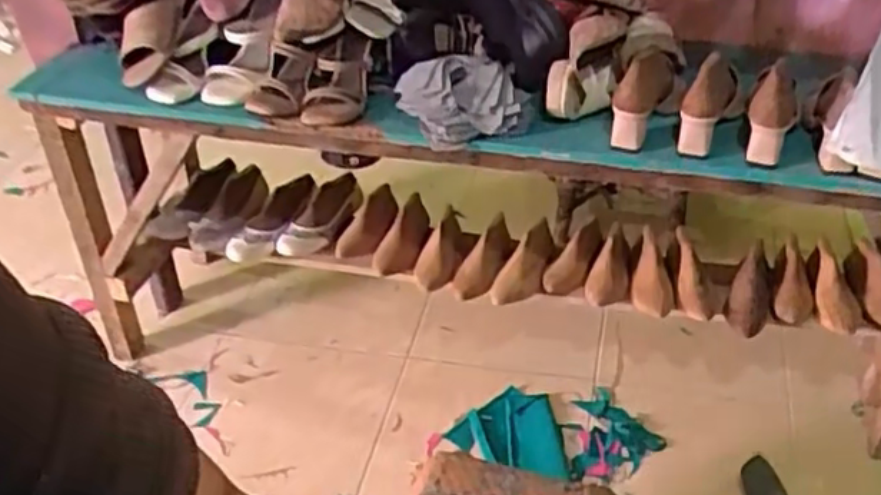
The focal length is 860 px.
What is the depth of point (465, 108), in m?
1.30
